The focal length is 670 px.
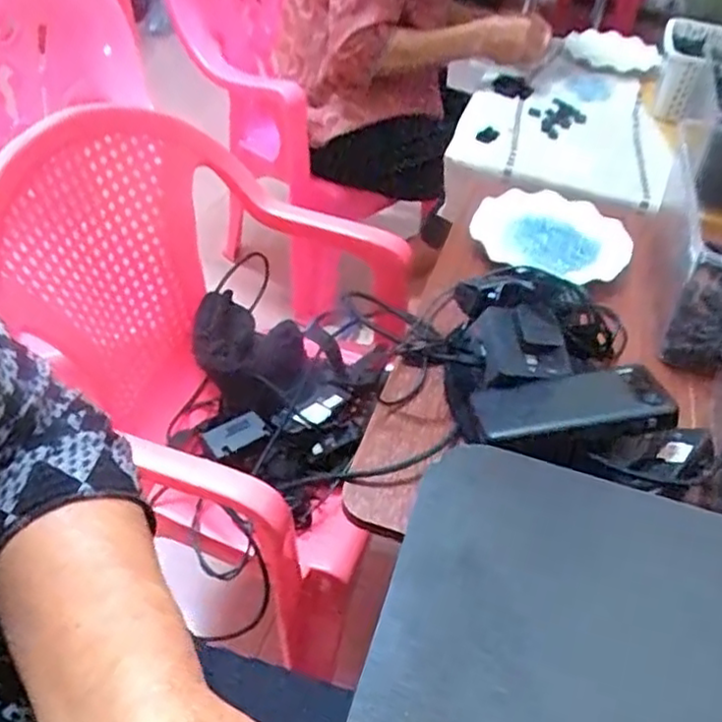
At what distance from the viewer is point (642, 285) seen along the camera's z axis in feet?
2.629

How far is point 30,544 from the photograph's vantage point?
0.837 feet

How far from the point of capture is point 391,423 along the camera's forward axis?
2.034 ft

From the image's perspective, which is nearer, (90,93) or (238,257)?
(90,93)

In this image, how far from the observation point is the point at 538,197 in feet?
2.964

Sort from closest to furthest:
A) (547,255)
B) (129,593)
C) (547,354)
(129,593), (547,354), (547,255)

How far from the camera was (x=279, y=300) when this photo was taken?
5.326ft

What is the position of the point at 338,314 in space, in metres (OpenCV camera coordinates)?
(-0.047, -0.099, 1.432)

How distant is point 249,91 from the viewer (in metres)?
1.356

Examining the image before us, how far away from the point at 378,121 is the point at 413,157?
0.372ft

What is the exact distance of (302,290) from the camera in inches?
57.92

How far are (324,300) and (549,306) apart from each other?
84.0 cm

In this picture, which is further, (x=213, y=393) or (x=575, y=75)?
(x=575, y=75)

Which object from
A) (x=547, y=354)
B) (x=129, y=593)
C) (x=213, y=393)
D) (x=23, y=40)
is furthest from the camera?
(x=23, y=40)

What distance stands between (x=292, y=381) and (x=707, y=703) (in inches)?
23.23

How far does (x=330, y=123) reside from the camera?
50.66 inches

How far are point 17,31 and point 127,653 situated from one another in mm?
1166

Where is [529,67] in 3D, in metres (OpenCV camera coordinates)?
(0.354, -0.617, 1.414)

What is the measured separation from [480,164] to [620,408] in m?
0.692

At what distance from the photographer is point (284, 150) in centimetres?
134.7

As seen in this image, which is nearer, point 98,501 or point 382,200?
point 98,501

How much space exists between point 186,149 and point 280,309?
0.788m

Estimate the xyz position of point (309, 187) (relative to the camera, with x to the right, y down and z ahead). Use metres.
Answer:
(-0.103, -0.345, 1.339)
